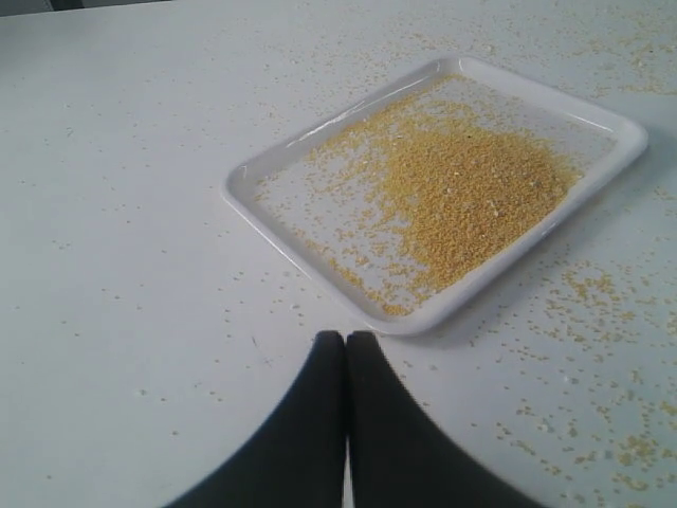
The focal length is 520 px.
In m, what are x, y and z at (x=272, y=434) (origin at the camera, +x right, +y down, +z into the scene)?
(-0.009, 0.029, 0.076)

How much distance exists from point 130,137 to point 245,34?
0.206 m

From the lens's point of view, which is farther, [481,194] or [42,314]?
[481,194]

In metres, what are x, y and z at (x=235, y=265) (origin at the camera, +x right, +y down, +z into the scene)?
(-0.063, 0.021, 0.321)

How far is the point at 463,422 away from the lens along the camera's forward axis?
239mm

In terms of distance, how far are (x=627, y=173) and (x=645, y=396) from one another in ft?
0.557

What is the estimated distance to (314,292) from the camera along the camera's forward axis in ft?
0.987

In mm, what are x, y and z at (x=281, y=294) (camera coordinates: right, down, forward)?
(-32, 37, 301)

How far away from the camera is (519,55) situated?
48.8 cm

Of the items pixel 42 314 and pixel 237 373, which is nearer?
pixel 237 373

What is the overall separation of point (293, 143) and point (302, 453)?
0.352 meters

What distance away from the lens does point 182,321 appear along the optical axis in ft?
0.960

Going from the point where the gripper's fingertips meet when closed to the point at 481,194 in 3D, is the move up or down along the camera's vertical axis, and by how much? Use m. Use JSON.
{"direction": "up", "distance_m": 0.056}

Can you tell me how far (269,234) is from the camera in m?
0.334

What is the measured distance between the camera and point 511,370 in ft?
0.841

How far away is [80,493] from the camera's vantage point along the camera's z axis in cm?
22.7

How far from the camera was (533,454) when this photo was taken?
0.743 ft

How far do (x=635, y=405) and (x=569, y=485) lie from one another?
52 millimetres

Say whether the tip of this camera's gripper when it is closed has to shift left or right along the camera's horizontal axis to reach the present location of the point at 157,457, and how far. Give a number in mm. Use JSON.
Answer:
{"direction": "left", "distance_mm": 83}

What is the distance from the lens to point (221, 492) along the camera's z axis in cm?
6.1

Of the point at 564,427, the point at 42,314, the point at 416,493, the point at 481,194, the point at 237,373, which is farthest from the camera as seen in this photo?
the point at 481,194

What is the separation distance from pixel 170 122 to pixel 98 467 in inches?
11.70

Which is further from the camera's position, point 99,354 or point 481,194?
point 481,194

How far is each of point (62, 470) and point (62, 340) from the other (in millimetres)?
77

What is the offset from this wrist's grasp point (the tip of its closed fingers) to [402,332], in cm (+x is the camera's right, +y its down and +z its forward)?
(3.2, 2.0, 14.8)

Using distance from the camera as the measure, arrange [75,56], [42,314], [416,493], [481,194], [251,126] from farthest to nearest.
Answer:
[75,56]
[251,126]
[481,194]
[42,314]
[416,493]

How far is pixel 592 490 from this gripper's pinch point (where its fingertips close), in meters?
0.158
